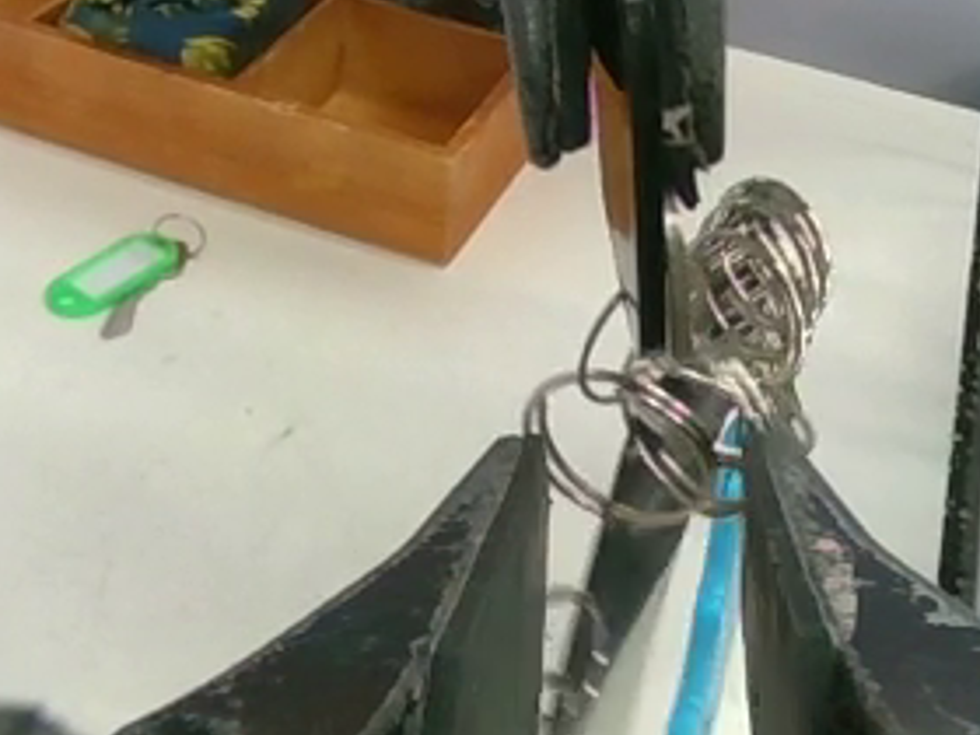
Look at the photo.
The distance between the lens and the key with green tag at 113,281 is 463 millimeters.
